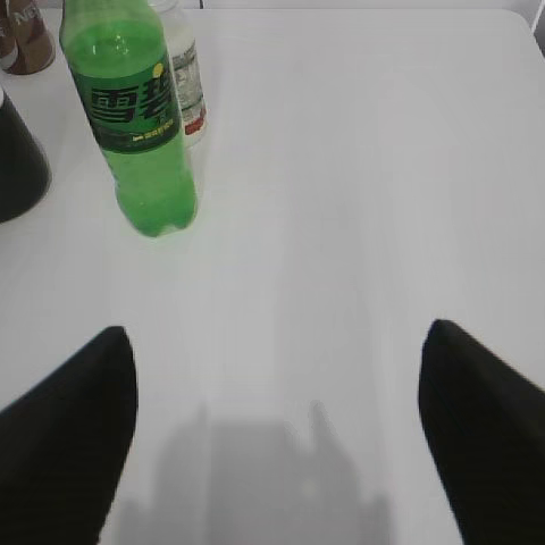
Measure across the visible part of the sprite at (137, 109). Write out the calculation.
Real size ≈ 5.4 cm
Opposite edges: (90, 123), (177, 99)
Apparent size = sqrt((177 - 90)^2 + (123 - 99)^2) = 90 px
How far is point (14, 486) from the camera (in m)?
0.069
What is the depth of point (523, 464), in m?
0.077
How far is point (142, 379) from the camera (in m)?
0.352
